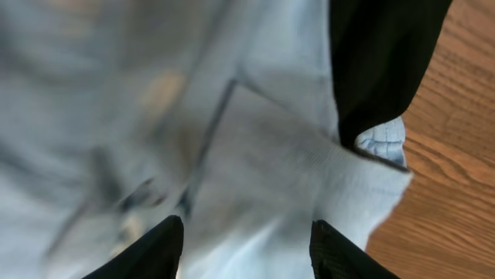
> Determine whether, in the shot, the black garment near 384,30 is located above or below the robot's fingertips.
above
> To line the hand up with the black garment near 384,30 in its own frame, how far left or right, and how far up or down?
right 2.2 in / up 2.7 in
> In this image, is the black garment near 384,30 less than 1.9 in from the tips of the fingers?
nope
